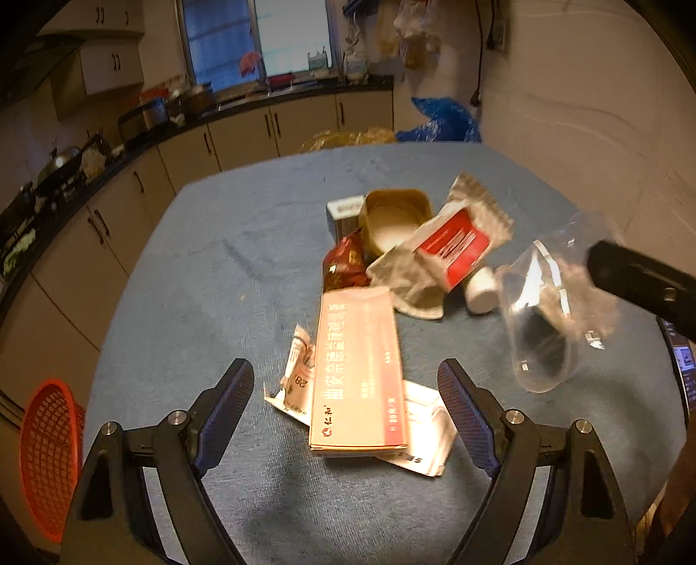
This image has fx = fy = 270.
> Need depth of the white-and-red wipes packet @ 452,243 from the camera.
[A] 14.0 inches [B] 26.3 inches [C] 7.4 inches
C
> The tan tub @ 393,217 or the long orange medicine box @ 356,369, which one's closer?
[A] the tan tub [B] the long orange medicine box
B
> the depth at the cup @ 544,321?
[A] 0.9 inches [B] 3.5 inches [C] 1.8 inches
B
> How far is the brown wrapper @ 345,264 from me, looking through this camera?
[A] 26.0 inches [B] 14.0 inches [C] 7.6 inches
C
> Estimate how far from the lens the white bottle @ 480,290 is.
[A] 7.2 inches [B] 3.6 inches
A
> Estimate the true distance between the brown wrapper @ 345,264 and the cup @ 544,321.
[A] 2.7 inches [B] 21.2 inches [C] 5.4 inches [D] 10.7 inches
C
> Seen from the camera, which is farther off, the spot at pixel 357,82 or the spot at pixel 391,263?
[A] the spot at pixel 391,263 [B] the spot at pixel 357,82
B
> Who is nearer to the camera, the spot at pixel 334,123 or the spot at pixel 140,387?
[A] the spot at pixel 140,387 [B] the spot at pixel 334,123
A
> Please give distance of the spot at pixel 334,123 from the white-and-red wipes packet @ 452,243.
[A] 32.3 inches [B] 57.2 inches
B
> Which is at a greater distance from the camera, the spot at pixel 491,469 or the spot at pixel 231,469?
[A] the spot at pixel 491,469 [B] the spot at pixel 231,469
B
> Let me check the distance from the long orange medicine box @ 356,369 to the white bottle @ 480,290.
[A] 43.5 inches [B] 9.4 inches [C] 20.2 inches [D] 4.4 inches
D
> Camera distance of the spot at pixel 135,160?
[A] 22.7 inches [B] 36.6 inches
B
